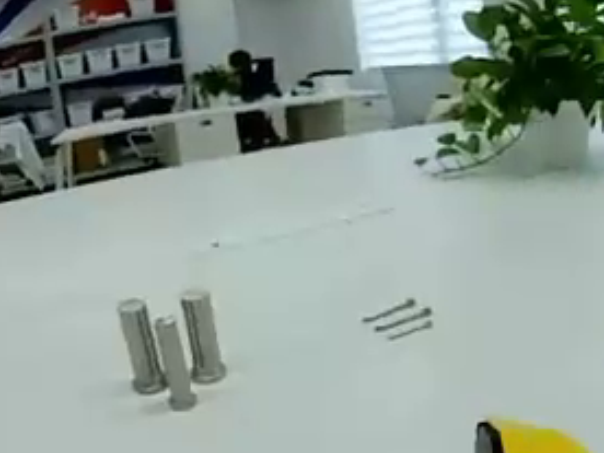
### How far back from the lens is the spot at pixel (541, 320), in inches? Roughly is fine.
Maybe 13 in.

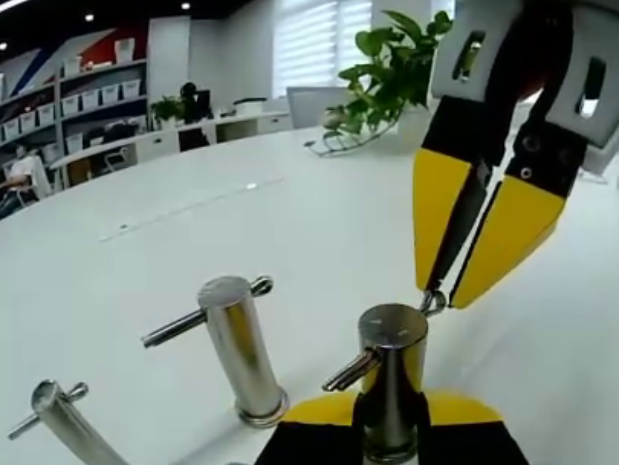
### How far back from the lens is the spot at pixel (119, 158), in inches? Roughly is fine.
Maybe 143 in.

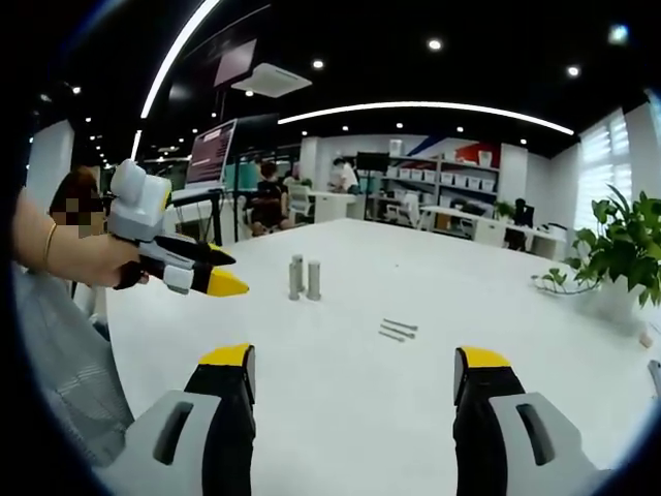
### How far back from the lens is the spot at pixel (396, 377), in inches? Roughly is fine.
Maybe 8 in.

